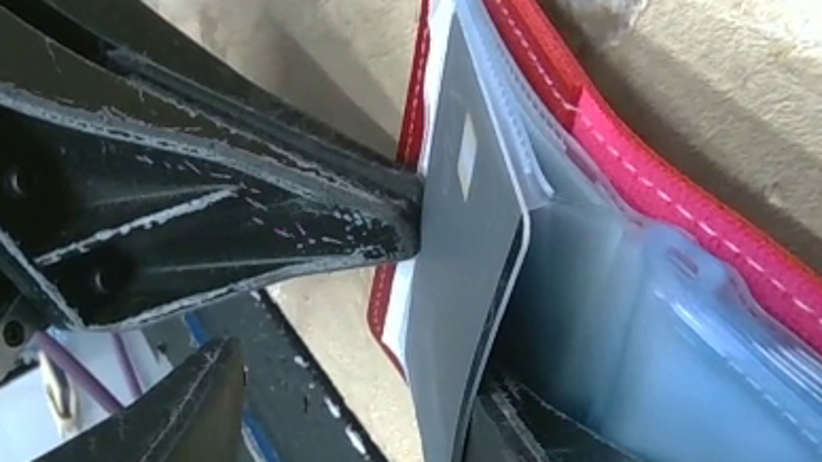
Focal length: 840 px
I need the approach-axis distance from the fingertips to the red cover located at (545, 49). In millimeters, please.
approximately 18 millimeters
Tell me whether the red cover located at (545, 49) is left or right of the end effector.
right
